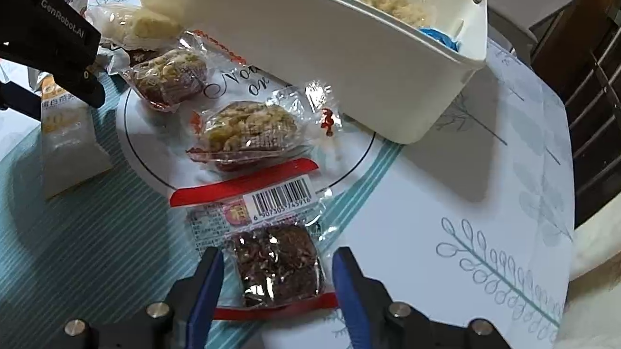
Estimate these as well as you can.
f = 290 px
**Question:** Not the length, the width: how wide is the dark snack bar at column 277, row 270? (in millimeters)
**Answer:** 40 millimeters.

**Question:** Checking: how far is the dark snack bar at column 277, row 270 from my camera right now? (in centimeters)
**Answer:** 13.6 centimeters.

